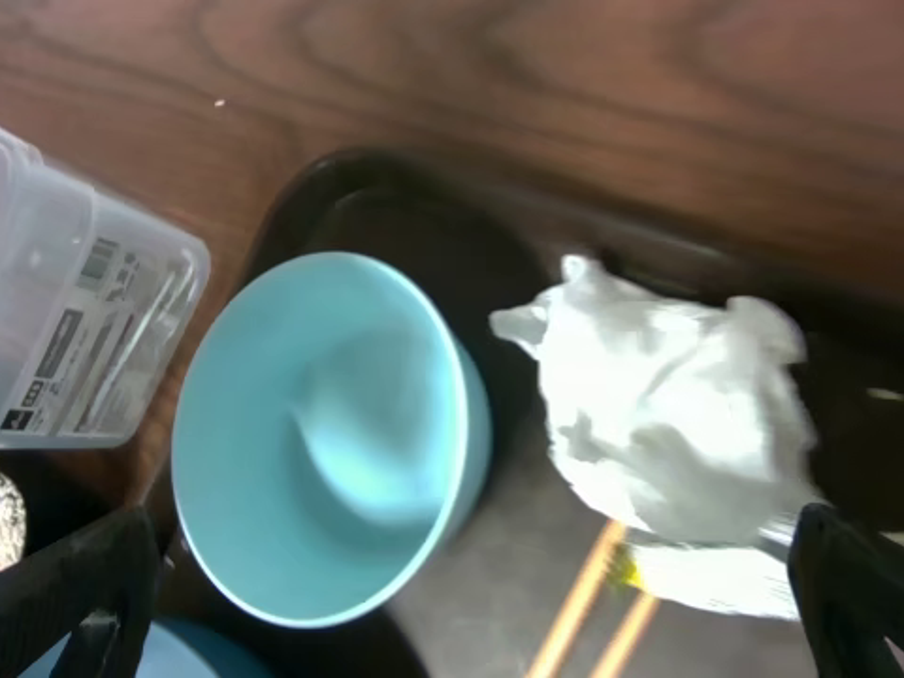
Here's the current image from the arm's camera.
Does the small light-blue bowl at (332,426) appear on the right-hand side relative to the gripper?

no

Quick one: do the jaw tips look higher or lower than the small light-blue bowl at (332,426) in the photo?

lower

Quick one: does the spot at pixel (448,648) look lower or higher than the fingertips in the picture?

lower

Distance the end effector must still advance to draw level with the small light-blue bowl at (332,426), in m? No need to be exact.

0.14 m

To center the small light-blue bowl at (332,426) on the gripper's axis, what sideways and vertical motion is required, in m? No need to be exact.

left 0.06 m, down 0.07 m

